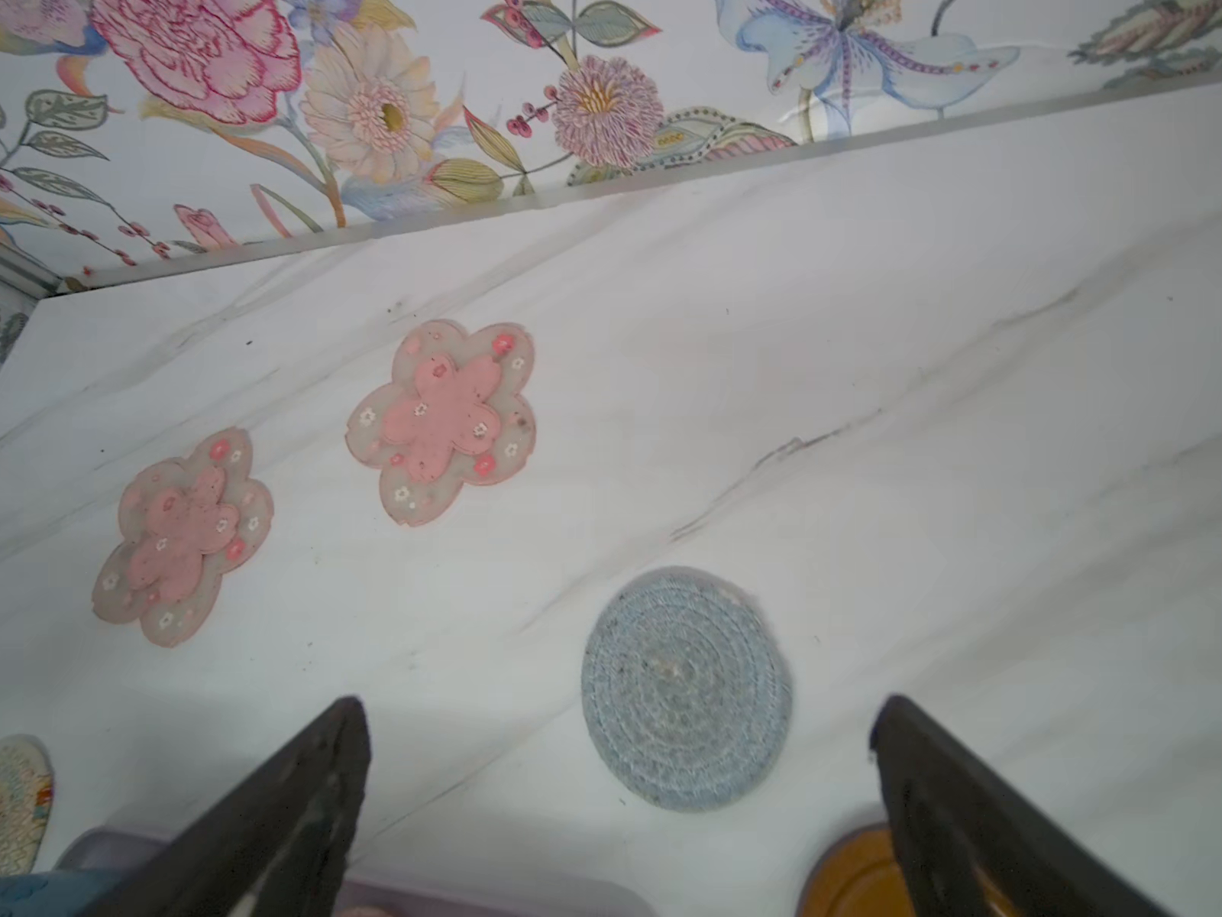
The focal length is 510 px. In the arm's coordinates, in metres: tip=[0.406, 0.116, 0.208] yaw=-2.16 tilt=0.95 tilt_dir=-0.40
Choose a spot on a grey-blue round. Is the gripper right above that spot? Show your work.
Grey-blue round: at (688, 695)
Spot straight below the gripper: (706, 711)
Error right in the image ≈ -0.009 m
Error up in the image ≈ 0.006 m
Image right, in the arm's axes = (cos(yaw), sin(yaw)) = (cos(-2.16), sin(-2.16)) = (-0.556, -0.831)
Image up, in the arm's axes = (-sin(yaw), cos(yaw)) = (0.831, -0.556)
Move = error right × image right + error up × image up = -0.009 × (-0.556, -0.831) + 0.006 × (0.831, -0.556) = (0.010, 0.004) m
Target = tip + move = (0.406, 0.116) + (0.010, 0.004) = (0.416, 0.120) m
Distance to move = √(0.010² + 0.004²) = 0.011 m
Lined up (within 0.02 m)? 0.011 < 0.02, so yes
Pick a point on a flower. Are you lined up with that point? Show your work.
Flower: at (606, 116)
Spot straight below the gripper: (706, 711)
Error right in the image ≈ -0.044 m
Error up in the image ≈ 0.406 m
Image right, in the arm's axes = (cos(yaw), sin(yaw)) = (cos(-2.16), sin(-2.16)) = (-0.556, -0.831)
Image up, in the arm's axes = (-sin(yaw), cos(yaw)) = (0.831, -0.556)
Move = error right × image right + error up × image up = -0.044 × (-0.556, -0.831) + 0.406 × (0.831, -0.556) = (0.362, -0.189) m
Target = tip + move = (0.406, 0.116) + (0.362, -0.189) = (0.768, -0.073) m
Distance to move = √(0.362² + (-0.189)²) = 0.408 m
Lined up (within 0.02 m)? 0.408 ≥ 0.02, so no
